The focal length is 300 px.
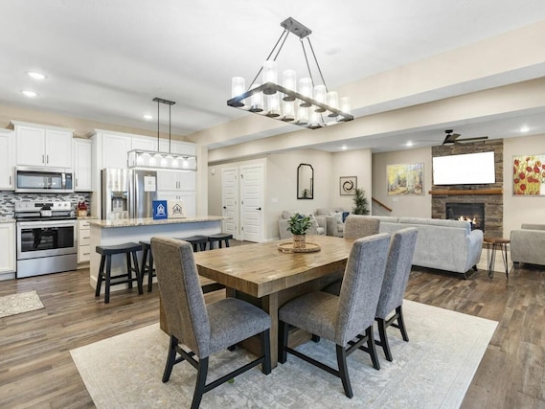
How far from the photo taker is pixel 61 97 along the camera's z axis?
4.44m

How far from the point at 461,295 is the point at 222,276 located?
10.7ft

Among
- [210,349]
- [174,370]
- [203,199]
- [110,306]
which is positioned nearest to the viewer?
[210,349]

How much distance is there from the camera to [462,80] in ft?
9.50

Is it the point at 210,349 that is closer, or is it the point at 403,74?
the point at 210,349

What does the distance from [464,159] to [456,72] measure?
5.97 metres

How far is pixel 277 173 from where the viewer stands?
793cm

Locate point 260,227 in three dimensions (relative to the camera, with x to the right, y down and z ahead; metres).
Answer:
(-0.32, 0.61, 7.86)

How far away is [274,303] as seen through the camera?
217cm

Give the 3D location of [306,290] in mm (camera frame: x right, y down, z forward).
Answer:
(300, 746, 2582)

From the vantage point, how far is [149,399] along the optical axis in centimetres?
183

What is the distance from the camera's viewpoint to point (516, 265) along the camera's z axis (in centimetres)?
503

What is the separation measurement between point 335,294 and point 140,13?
2.81m

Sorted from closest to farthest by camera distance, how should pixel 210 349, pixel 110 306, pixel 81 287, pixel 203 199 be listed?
pixel 210 349 < pixel 110 306 < pixel 81 287 < pixel 203 199

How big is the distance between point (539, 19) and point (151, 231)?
478 cm

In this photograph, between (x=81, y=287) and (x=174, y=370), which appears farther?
(x=81, y=287)

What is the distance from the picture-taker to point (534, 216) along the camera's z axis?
22.8 ft

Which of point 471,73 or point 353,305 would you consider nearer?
point 353,305

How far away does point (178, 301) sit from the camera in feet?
5.54

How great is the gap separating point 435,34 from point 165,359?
3562 mm

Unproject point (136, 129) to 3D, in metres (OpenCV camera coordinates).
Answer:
(-2.83, -1.56, 6.30)

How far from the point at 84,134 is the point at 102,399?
5.22 metres

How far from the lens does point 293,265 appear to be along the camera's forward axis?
6.91 feet
